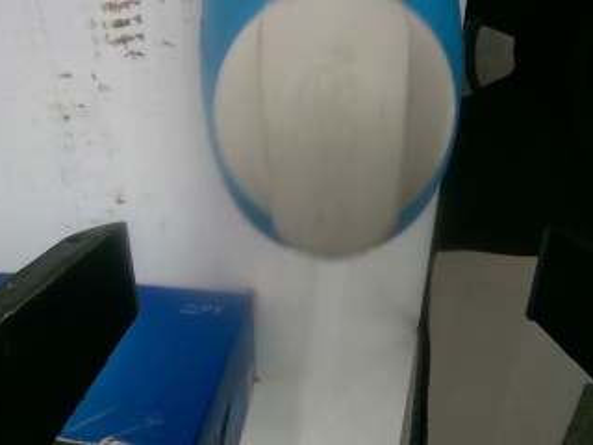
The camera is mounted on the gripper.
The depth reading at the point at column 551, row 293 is 8.8 cm.
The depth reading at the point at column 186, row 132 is 31.1 cm.
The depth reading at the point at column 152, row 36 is 28.9 cm.
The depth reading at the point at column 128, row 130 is 31.4 cm.
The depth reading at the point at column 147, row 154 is 31.9 cm.
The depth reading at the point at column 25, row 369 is 6.2 cm.
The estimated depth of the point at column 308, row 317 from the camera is 35.7 cm.
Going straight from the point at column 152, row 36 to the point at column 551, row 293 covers 29.7 cm.
